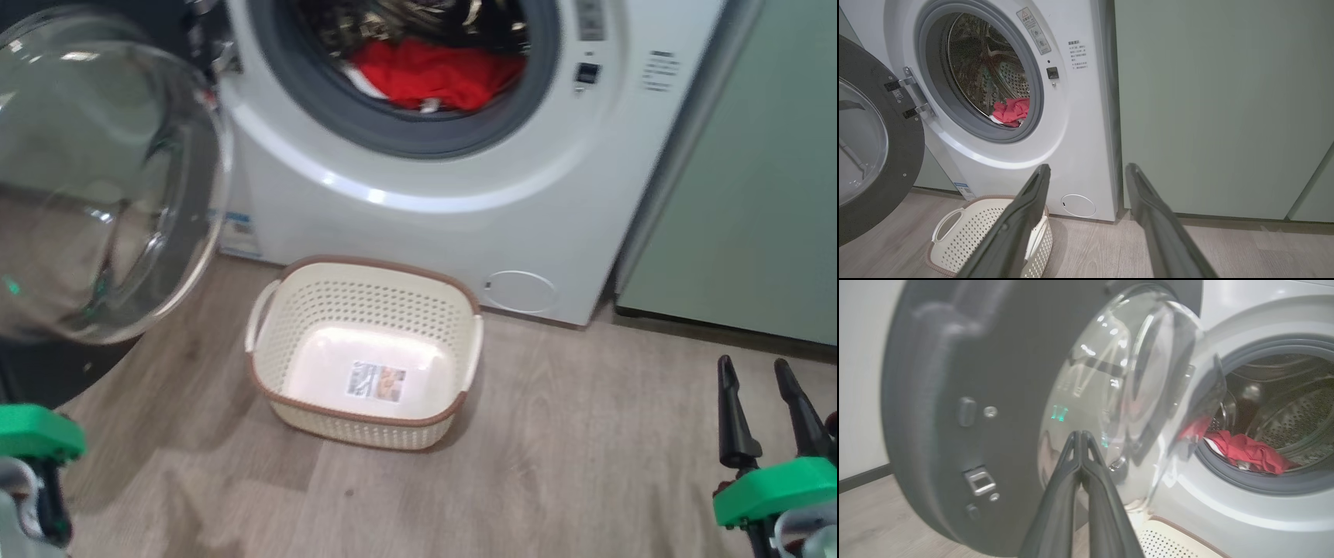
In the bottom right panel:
**Question:** Say how much deeper the spot at pixel (1285, 544) sits than the spot at pixel (1282, 341). I need it in centimeters. Round it. Answer in JSON.
**Answer:** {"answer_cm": 8}

**Question:** What's the length of the vector from the spot at pixel (1285, 544) to the spot at pixel (1167, 548)? I need it in centimeters. Round it. Answer in JSON.
**Answer:** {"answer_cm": 28}

**Question:** the depth at the spot at pixel (1167, 548)? I need it in centimeters. Round it. Answer in JSON.
**Answer:** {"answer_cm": 55}

**Question:** Looking at this photo, what's the depth of the spot at pixel (1293, 475)? I need it in centimeters. Round it. Answer in JSON.
**Answer:** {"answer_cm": 41}

